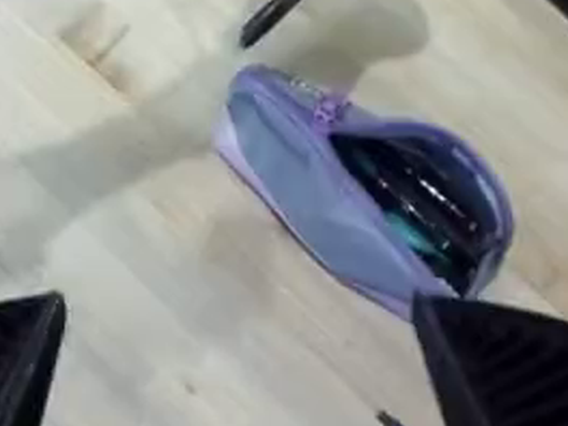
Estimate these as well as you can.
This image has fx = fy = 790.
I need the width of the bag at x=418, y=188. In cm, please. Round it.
10 cm
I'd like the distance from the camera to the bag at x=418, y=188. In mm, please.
532 mm.
